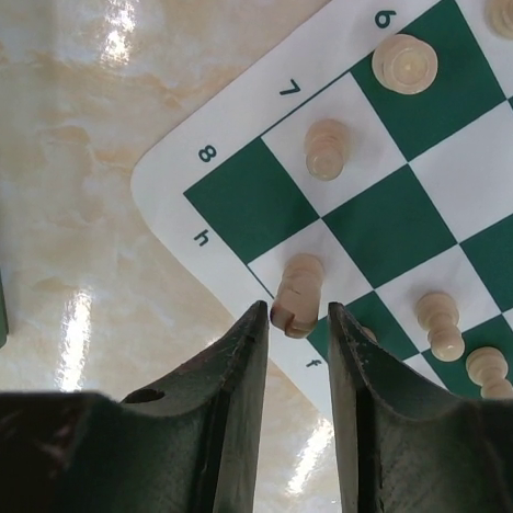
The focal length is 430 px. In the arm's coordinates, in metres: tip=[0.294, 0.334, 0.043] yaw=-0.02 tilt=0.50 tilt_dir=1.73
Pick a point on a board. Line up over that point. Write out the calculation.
Board: pixel (498, 189)
Going straight down, the gripper lands at: (298, 311)
Offset right in the image: about 0.068 m
Offset up in the image: about 0.040 m
Image right, in the arm's axes = (cos(yaw), sin(yaw)) = (cos(-0.02), sin(-0.02)) = (1.000, -0.020)
Image up, in the arm's axes = (-sin(yaw), cos(yaw)) = (0.020, 1.000)
Move = offset right * image right + offset up * image up = 0.068 * (1.000, -0.020) + 0.040 * (0.020, 1.000) = (0.069, 0.039) m
Goal = tip + move = (0.294, 0.334) + (0.069, 0.039) = (0.363, 0.373) m
Distance to move = sqrt(0.069^2 + 0.039^2) = 0.079 m
Lined up already (within 0.02 m)? 0.079 >= 0.02, so no
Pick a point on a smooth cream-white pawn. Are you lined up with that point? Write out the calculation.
Smooth cream-white pawn: pixel (405, 63)
Going straight down, the gripper lands at: (298, 311)
Offset right in the image: about 0.027 m
Offset up in the image: about 0.080 m
Image right, in the arm's axes = (cos(yaw), sin(yaw)) = (cos(-0.02), sin(-0.02)) = (1.000, -0.020)
Image up, in the arm's axes = (-sin(yaw), cos(yaw)) = (0.020, 1.000)
Move = offset right * image right + offset up * image up = 0.027 * (1.000, -0.020) + 0.080 * (0.020, 1.000) = (0.029, 0.079) m
Goal = tip + move = (0.294, 0.334) + (0.029, 0.079) = (0.323, 0.413) m
Distance to move = sqrt(0.029^2 + 0.079^2) = 0.084 m
Lined up (within 0.02 m)? 0.084 >= 0.02, so no
